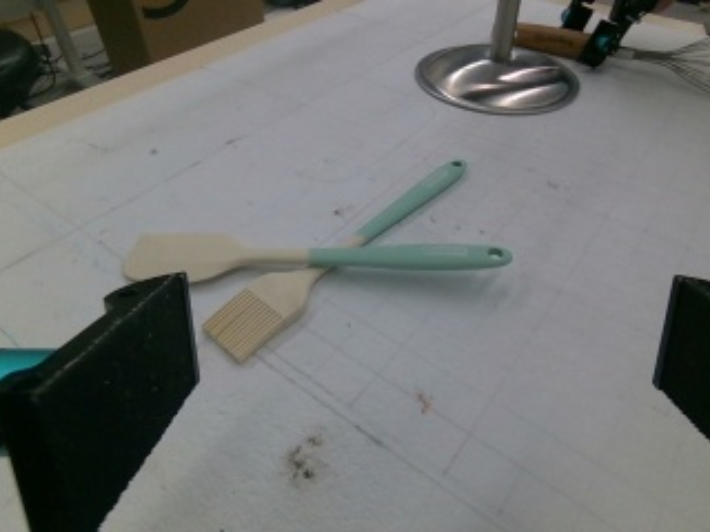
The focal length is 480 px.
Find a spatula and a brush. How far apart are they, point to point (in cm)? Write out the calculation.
Spatula: at (209, 253), depth ≈ 27.5 cm
Brush: at (265, 309), depth ≈ 23.8 cm
Offset in the image plane ≈ 4.9 cm
Depth offset = 27.5 - 23.8 = 3.7 cm
Straight-line distance = √(offset in the image plane² + depth offset²) = √(4.9² + 3.7²) = 6.1 cm
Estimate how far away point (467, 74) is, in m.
0.44
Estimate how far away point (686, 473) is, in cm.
18.9
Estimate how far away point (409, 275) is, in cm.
26.4
